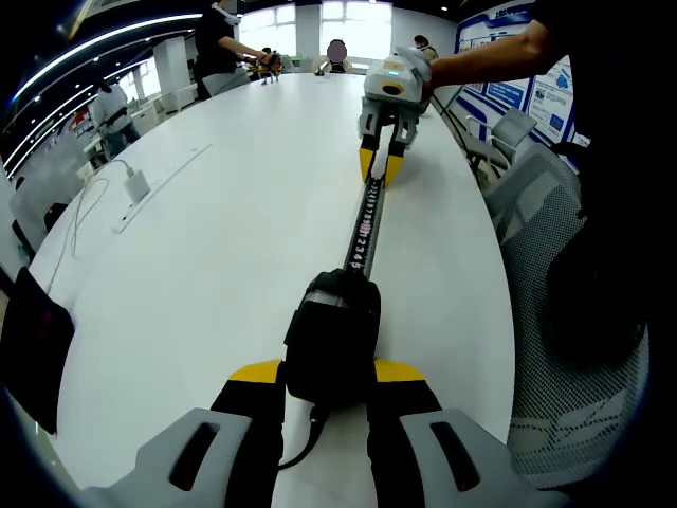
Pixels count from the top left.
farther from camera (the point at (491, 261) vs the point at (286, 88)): The point at (286, 88)
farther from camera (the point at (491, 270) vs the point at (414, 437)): The point at (491, 270)
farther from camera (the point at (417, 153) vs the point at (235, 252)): The point at (417, 153)
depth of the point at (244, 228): 25.9 cm
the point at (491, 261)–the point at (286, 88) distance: 115.2 cm
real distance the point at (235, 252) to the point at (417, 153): 39.1 cm
